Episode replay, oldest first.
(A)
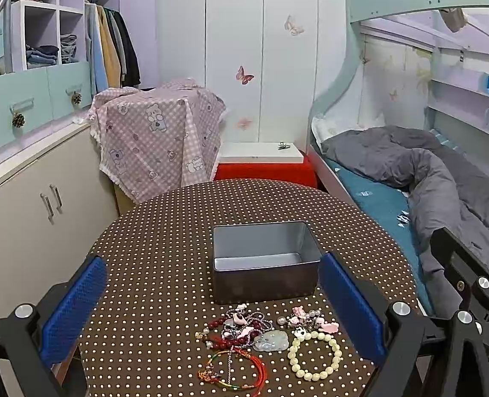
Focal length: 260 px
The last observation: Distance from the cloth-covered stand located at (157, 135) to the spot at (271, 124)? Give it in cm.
97.4 cm
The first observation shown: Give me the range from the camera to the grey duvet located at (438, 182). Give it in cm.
86.8 cm
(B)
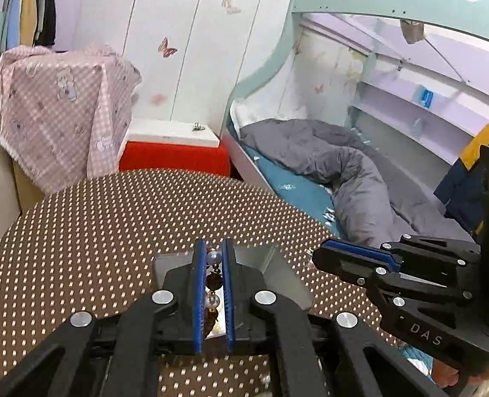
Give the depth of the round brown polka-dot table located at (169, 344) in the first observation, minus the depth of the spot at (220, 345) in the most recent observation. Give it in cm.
6.8 cm
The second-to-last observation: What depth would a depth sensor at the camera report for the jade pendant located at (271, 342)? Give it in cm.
27.9 cm
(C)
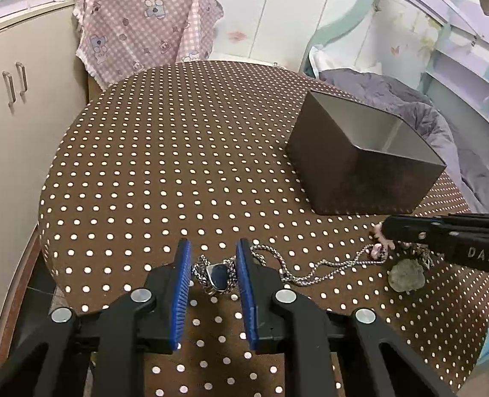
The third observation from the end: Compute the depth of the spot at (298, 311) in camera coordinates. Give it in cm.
31.5 cm
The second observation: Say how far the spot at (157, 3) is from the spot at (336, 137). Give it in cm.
141.3 cm
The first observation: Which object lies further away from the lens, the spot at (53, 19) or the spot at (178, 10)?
The spot at (178, 10)
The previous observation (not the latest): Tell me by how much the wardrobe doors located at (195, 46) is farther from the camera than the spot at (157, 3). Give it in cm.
25.1 cm
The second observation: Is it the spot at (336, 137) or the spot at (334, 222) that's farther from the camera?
The spot at (336, 137)
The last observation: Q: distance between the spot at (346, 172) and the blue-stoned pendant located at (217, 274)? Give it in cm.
11.5 cm
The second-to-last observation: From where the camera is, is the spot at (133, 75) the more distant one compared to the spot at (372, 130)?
Nope
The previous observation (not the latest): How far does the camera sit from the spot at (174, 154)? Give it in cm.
146.9 cm
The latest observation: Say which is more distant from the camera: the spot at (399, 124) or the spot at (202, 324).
The spot at (399, 124)
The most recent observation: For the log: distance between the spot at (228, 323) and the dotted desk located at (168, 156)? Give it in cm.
14.1 cm
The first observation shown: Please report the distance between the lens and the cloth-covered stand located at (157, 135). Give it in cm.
112.2 cm
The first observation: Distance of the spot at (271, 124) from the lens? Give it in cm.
185.6 cm
